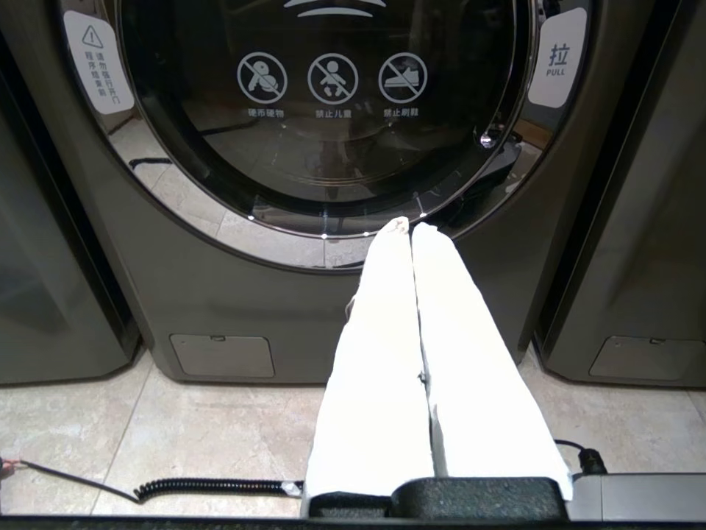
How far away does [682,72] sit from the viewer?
20.43 inches

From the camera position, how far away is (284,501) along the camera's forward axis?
727mm

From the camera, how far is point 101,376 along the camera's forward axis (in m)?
0.89

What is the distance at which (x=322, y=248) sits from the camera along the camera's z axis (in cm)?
64.4

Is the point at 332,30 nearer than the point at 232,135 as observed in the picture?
Yes

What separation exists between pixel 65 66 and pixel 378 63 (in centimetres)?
32.1

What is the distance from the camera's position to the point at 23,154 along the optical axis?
60.6cm

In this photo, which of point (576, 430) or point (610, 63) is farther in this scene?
point (576, 430)

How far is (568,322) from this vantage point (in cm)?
79.2

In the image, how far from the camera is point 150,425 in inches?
32.29

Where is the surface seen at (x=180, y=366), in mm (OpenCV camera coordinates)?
(-297, 175, 837)

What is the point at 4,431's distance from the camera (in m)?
0.82

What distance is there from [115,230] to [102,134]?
14.5 cm

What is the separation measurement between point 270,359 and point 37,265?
1.216ft

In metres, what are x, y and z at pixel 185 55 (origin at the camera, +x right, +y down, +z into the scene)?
(-0.172, -0.216, 0.504)

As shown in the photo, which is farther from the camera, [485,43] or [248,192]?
[248,192]

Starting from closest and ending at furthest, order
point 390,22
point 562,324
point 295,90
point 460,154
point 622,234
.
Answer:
point 390,22
point 295,90
point 460,154
point 622,234
point 562,324

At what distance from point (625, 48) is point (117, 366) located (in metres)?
0.91

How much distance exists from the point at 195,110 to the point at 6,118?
234 millimetres

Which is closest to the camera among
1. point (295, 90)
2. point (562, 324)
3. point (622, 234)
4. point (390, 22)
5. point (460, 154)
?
point (390, 22)

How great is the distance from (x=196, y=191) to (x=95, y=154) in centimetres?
11.9

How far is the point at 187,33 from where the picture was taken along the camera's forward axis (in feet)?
1.61

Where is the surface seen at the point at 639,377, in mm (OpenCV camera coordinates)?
(507, 198, 834)
